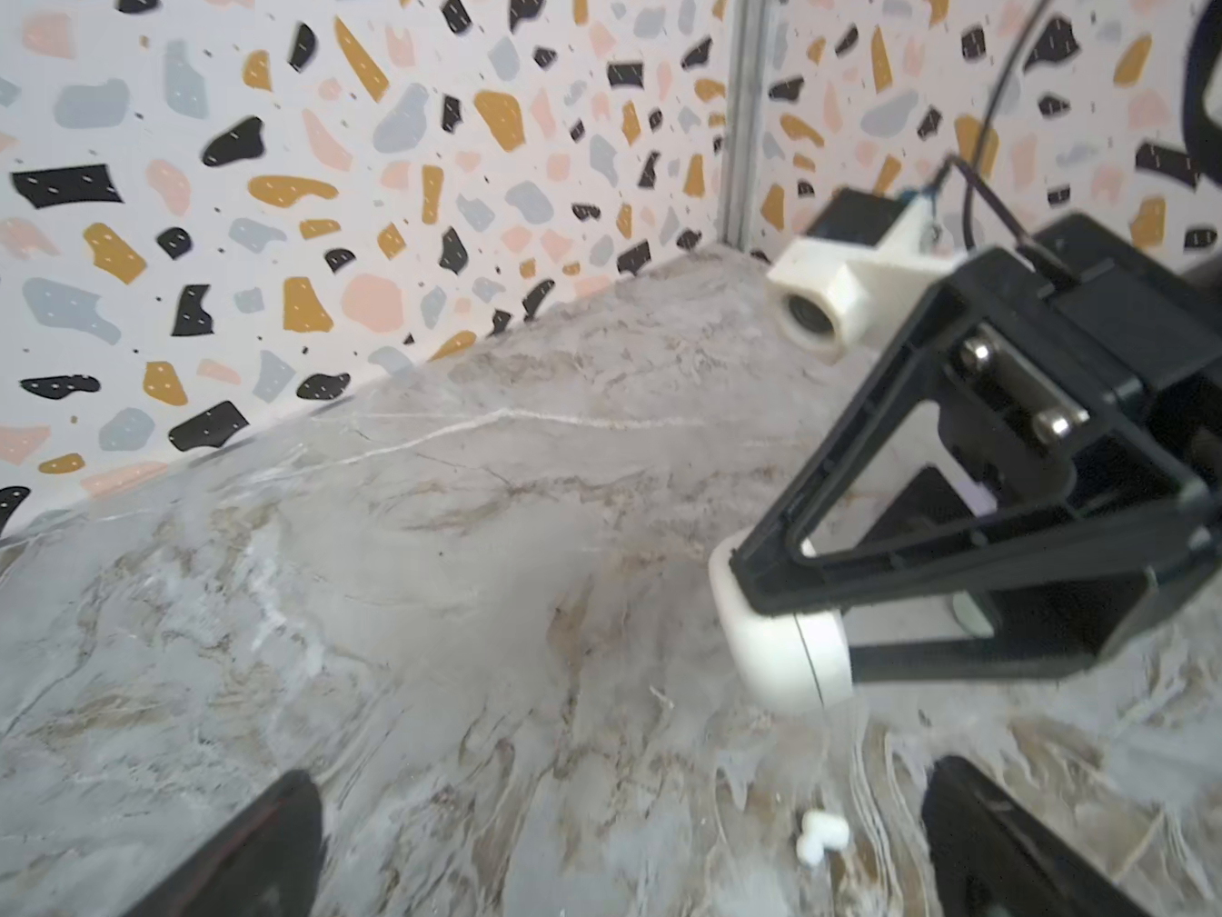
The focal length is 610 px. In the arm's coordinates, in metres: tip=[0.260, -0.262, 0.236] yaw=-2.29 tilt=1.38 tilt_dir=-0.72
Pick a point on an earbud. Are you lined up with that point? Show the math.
Earbud: pixel (819, 834)
Going straight down, the gripper lands: below the image
Offset right in the image ≈ 0.094 m
Offset up in the image ≈ 0.082 m
Image right, in the arm's axes = (cos(yaw), sin(yaw)) = (cos(-2.29), sin(-2.29)) = (-0.659, -0.752)
Image up, in the arm's axes = (-sin(yaw), cos(yaw)) = (0.752, -0.659)
Move = offset right × image right + offset up × image up = 0.094 × (-0.659, -0.752) + 0.082 × (0.752, -0.659) = (0.000, -0.125) m
New position = tip + move = (0.260, -0.262) + (0.000, -0.125) = (0.260, -0.387) m
Distance to move = √(0.000² + (-0.125)²) = 0.125 m
Lined up (within 0.02 m)? 0.125 ≥ 0.02, so no
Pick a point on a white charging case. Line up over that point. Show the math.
White charging case: pixel (785, 651)
Going straight down, the gripper lands: below the image
Offset right in the image ≈ 0.039 m
Offset up in the image ≈ 0.042 m
Image right, in the arm's axes = (cos(yaw), sin(yaw)) = (cos(-2.29), sin(-2.29)) = (-0.659, -0.752)
Image up, in the arm's axes = (-sin(yaw), cos(yaw)) = (0.752, -0.659)
Move = offset right × image right + offset up × image up = 0.039 × (-0.659, -0.752) + 0.042 × (0.752, -0.659) = (0.006, -0.057) m
New position = tip + move = (0.260, -0.262) + (0.006, -0.057) = (0.266, -0.319) m
Distance to move = √(0.006² + (-0.057)²) = 0.057 m
Lined up to begin with (within 0.02 m)? 0.057 ≥ 0.02, so no
